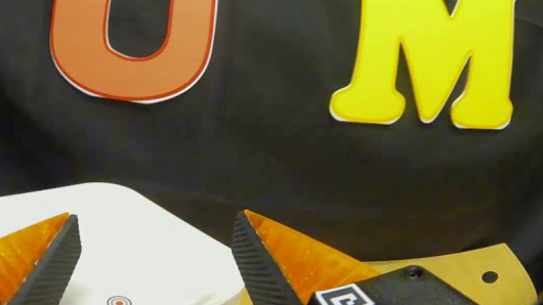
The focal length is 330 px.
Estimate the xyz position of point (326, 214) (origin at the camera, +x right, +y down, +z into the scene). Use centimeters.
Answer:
(8.8, 10.8, 49.5)

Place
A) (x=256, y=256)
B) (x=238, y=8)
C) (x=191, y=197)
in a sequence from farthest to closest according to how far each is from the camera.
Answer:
(x=191, y=197), (x=238, y=8), (x=256, y=256)

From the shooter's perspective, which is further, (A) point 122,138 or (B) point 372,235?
(B) point 372,235

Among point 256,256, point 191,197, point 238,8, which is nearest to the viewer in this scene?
point 256,256

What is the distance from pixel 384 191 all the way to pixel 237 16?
359mm

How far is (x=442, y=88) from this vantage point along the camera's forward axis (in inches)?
16.99

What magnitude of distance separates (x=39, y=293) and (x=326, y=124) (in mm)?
400

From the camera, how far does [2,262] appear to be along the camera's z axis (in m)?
0.082

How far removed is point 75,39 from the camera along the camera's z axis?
37.6cm

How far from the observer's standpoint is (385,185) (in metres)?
0.479

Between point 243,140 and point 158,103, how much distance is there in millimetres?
129

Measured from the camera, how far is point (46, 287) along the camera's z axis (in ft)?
0.293

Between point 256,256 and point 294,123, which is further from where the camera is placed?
point 294,123

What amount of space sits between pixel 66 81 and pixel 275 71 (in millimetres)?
302

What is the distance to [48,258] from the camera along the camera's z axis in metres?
0.096

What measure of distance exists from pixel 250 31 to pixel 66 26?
0.272m

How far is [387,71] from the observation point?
42.2cm

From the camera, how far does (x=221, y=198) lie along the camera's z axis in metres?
0.470

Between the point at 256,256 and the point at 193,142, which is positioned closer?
the point at 256,256

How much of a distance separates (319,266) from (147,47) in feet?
1.285

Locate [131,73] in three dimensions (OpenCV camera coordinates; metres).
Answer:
(-0.187, -0.120, 0.398)

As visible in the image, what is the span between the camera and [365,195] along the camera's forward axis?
0.484 m

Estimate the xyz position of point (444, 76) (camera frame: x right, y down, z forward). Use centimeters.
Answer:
(26.3, -10.5, 42.6)
